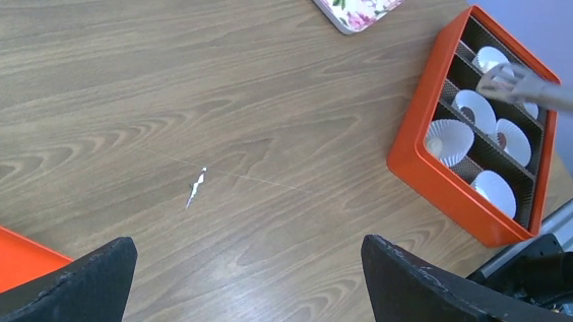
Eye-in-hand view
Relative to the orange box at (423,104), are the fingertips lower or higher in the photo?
lower

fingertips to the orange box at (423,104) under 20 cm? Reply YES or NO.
NO

